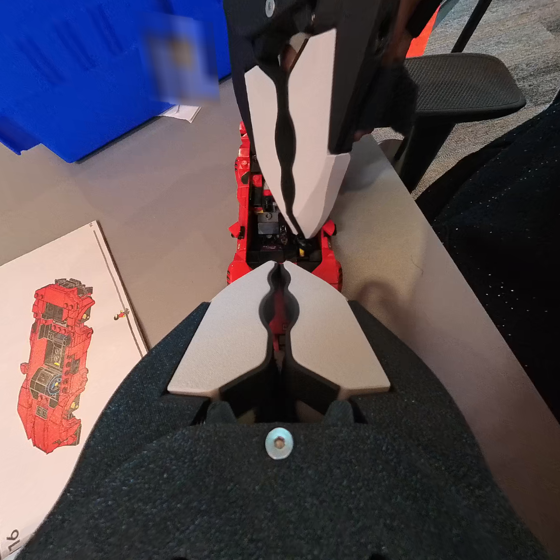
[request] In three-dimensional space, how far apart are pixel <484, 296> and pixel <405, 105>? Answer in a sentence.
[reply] The 3D distance between pixel <484, 296> and pixel <405, 105> comes to 0.143 meters.
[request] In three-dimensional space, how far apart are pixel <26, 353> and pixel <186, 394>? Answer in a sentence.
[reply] The 3D distance between pixel <26, 353> and pixel <186, 394> comes to 0.176 meters.
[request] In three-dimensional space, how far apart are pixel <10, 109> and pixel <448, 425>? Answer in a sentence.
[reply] The 3D distance between pixel <10, 109> and pixel <448, 425> comes to 0.285 meters.
